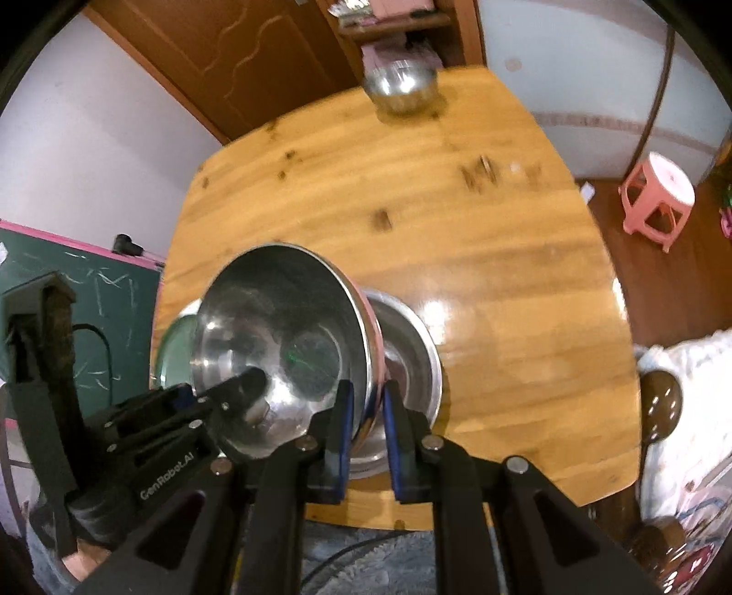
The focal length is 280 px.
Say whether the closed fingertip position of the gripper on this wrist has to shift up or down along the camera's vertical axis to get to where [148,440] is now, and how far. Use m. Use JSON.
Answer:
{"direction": "down", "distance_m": 0.022}

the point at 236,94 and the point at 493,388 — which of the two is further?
the point at 236,94

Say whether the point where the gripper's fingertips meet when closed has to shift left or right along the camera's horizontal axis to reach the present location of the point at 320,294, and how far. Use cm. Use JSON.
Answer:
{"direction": "left", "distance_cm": 2.8}

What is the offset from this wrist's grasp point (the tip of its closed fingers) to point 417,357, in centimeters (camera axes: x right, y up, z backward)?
(3.6, 0.6, -7.0)

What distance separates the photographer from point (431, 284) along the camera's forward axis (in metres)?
0.26

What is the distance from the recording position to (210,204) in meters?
0.43

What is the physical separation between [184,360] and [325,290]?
0.28m

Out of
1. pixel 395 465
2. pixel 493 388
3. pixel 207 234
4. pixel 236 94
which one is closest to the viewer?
pixel 395 465

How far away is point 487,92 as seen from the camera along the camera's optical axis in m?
0.30

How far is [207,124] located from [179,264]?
1.32 meters

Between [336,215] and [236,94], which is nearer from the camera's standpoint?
[336,215]

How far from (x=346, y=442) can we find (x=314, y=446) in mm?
10

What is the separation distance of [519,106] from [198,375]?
498 mm

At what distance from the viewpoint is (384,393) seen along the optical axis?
0.12 metres

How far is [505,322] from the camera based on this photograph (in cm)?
22.4

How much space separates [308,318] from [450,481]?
130 mm

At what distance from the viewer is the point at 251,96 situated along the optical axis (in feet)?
3.34

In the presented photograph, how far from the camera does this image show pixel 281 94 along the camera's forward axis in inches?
41.49

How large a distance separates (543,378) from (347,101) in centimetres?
51.3

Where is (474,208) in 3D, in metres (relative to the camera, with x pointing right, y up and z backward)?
(0.113, 0.111, -0.263)

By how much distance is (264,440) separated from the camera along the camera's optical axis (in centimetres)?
15.2

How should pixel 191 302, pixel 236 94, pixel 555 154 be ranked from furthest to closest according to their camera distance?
pixel 236 94 > pixel 191 302 > pixel 555 154

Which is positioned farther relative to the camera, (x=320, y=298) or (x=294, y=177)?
(x=294, y=177)

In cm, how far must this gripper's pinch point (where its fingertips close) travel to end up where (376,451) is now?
7.7

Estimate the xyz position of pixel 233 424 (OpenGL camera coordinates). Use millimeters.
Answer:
(-82, -68, -149)

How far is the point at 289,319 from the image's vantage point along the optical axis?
6.83 inches

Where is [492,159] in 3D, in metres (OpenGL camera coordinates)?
(0.149, 0.184, -0.271)
